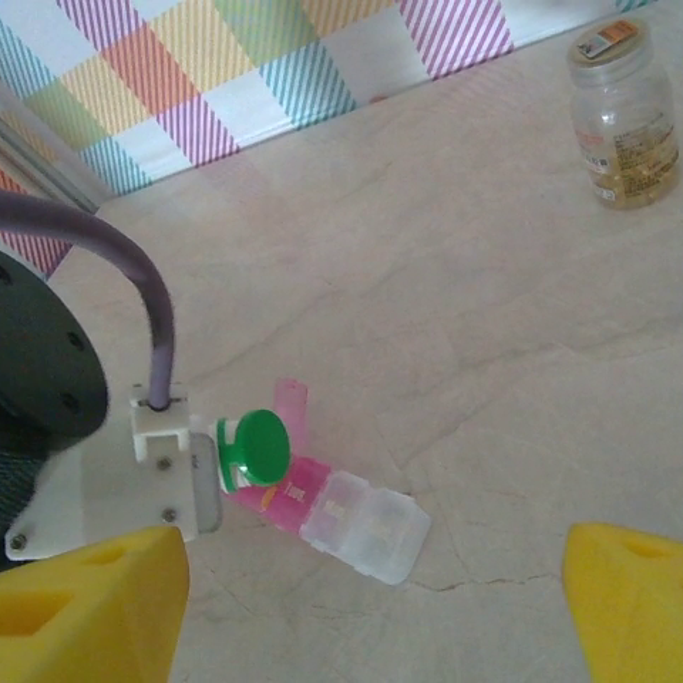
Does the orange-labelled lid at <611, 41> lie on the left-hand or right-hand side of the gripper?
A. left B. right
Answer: B
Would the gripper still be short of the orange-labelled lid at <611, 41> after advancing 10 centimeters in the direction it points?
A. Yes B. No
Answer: A
